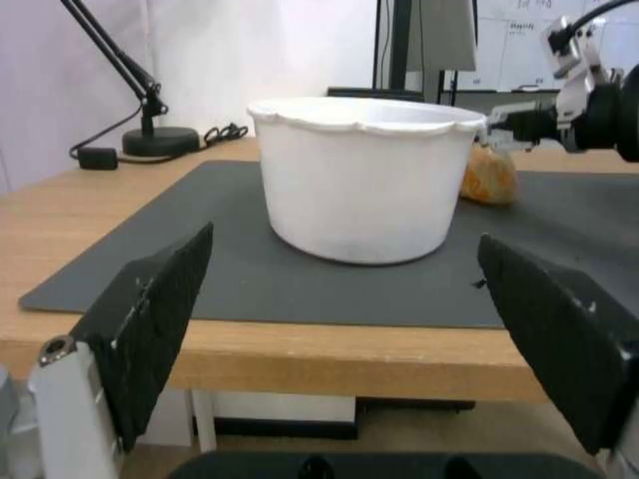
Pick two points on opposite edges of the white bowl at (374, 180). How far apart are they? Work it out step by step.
Real size ≈ 18.1 cm
Opposite edges: (262, 173), (459, 187)
Size in the image = √((459 - 262)² + (187 - 173)²) = 197 px
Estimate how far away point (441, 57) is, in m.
1.805
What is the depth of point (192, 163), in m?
0.594
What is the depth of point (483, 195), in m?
0.420
